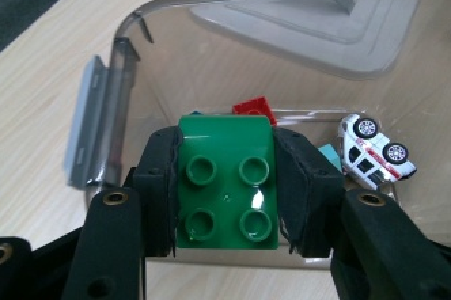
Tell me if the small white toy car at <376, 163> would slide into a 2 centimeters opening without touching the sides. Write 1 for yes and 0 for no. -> 0
